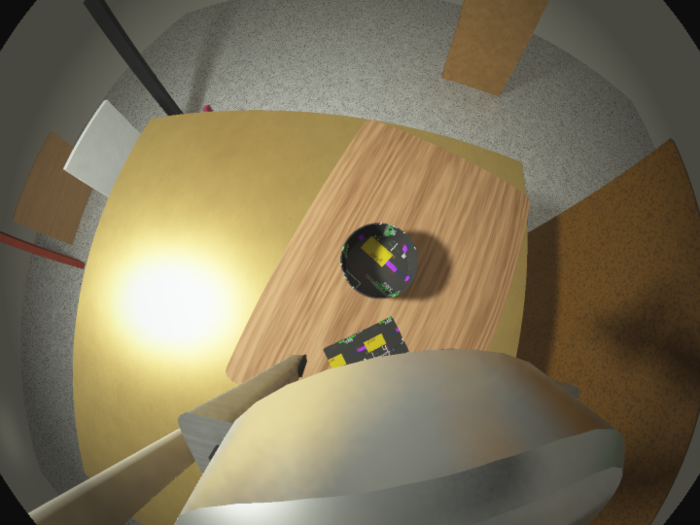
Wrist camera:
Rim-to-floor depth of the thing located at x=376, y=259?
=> 4.0cm
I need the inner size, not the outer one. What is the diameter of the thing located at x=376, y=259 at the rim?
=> 10.2cm
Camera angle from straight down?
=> 13 degrees
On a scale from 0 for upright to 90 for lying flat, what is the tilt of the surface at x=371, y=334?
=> 76 degrees
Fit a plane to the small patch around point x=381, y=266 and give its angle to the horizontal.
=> 0 degrees
